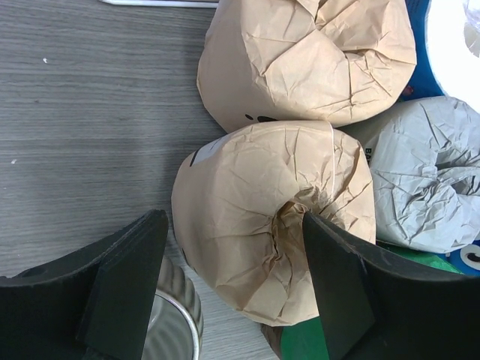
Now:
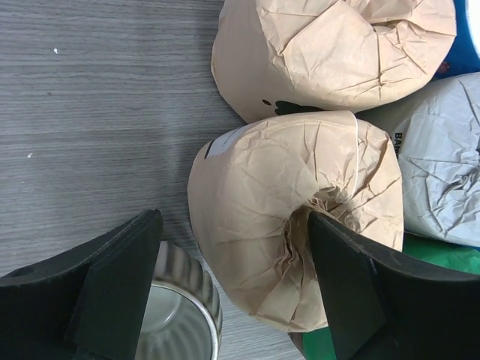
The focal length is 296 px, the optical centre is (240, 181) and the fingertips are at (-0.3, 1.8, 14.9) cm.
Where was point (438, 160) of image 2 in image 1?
[402, 174]
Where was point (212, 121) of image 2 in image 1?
[196, 133]
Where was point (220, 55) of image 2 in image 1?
[206, 71]
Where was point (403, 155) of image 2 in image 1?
[372, 168]
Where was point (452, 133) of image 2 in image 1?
[415, 149]
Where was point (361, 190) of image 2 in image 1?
[341, 193]
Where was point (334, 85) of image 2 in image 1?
[310, 104]
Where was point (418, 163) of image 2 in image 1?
[386, 176]
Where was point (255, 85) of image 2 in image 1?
[238, 101]
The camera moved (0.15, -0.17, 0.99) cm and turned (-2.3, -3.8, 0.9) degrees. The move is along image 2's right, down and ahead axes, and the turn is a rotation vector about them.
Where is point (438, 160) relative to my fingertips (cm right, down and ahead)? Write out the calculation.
In image 1: (402, 174)
Lens distortion: small
Without the rotation = (402, 174) rotated by (2.3, 3.8, -0.9) degrees = (429, 159)
Disparity in x = 429 − 438 = -9 px, too small to triangulate
Depth ≈ 15.0 cm
Right of the camera ≈ 10.2 cm
Down from the camera ≈ -1.1 cm
Offset = (right, down, depth) − fingertips = (10.2, -1.1, 15.0) − (-0.3, 1.8, 14.9) = (10.5, -2.9, 0.1) cm
Between the fingers? no
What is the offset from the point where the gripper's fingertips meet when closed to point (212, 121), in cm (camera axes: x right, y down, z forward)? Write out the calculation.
In image 1: (196, 133)
Lens distortion: small
Without the rotation = (196, 133) rotated by (2.3, 3.8, -0.9) degrees = (215, 122)
Disparity in x = 215 − 212 = 3 px, too small to triangulate
Depth ≈ 22.9 cm
Right of the camera = (x − centre x) × depth ÷ focal length = (212 − 240) × 22.9 ÷ 296 = -2.2 cm
Down from the camera = (y − centre y) × depth ÷ focal length = (121 − 181) × 22.9 ÷ 296 = -4.6 cm
Offset = (right, down, depth) − fingertips = (-2.2, -4.6, 22.9) − (-0.3, 1.8, 14.9) = (-1.9, -6.4, 8.0) cm
Between the fingers? no
